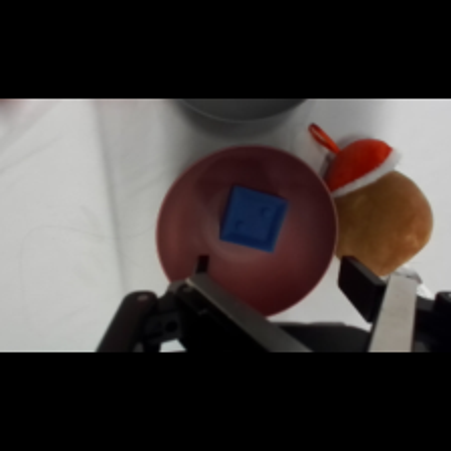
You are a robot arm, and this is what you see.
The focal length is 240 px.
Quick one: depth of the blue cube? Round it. 25 cm
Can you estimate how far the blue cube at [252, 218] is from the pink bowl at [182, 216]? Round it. 7 cm
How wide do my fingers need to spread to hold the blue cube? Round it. 6 cm
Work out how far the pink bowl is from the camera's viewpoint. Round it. 25 cm
